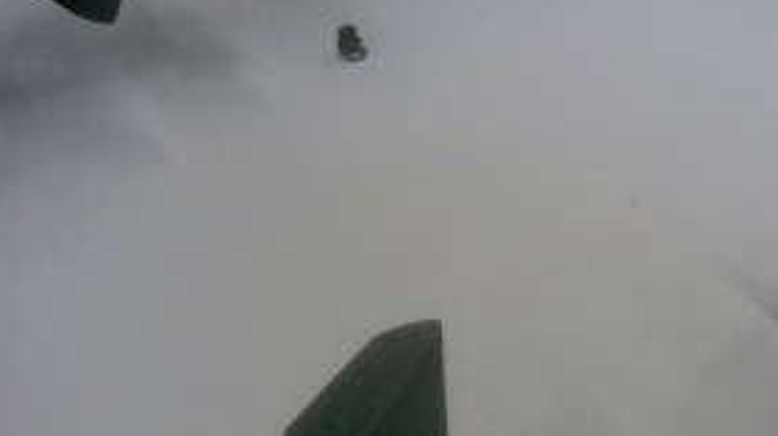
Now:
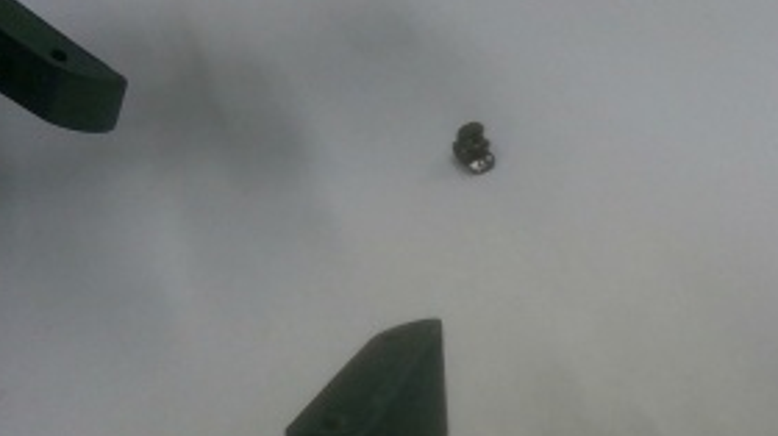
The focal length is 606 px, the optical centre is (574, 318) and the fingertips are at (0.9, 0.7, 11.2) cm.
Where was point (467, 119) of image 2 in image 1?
[343, 22]
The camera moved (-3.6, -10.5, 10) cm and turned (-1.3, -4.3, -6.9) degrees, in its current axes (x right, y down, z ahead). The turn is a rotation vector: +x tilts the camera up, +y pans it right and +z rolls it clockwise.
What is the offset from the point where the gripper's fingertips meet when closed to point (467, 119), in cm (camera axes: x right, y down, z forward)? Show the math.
Match in image 1: (343, 22)
Lens distortion: small
With the camera's turn undone = (343, 22) rotated by (1.3, 4.3, 6.9) degrees = (428, -11)
Shift in y = -11 - 119 = -130 px
Pixels from centre = -11 - 318 = -329 px
Depth = (focal length × move down - pixels from centre × move ahead) / shift = (606 × (-10.5) - (-329) × 10) / (-130) = (-6363 - (-3290)) / (-130) = -3073 / (-130) = 23.6 cm
Right of the camera = (x - centre x) × depth / focal length = (467 - 574) × 23.6 / 606 = -4.2 cm
Down from the camera = (y - centre y) × depth / focal length = (119 - 318) × 23.6 / 606 = -7.7 cm
From the fingertips = (right, down, depth) - fingertips = (-4.2, -7.7, 23.6) - (0.9, 0.7, 11.2) = (-5.1, -8.4, 12.4) cm
Between the fingers? no
